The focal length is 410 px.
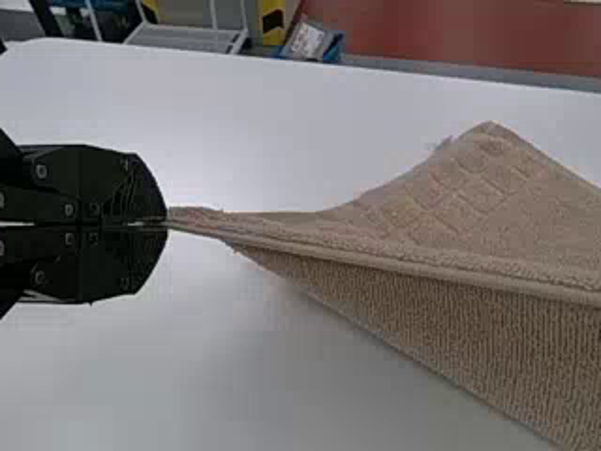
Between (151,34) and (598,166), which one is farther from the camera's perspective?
(151,34)

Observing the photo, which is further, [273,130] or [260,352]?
[273,130]

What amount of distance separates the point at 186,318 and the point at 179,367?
3.1 cm

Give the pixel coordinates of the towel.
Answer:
(466, 311)

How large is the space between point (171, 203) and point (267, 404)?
0.17 metres

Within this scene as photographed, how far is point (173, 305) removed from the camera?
26.7 cm

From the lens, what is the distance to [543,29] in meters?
2.12

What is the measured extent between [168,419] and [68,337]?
0.09 meters

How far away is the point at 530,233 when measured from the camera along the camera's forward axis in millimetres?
277

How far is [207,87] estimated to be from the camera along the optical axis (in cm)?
41.1

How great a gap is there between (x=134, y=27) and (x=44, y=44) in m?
1.99

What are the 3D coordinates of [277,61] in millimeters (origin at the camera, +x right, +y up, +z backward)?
(-25, 177, -436)

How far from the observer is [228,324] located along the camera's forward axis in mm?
258

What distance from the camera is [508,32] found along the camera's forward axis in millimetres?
2101

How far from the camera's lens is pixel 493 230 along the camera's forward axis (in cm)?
28.0

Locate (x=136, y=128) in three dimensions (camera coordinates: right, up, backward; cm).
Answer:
(-15.2, 9.0, -37.5)

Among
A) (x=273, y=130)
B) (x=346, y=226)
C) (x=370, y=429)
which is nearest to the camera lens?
(x=370, y=429)

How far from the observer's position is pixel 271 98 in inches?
15.59
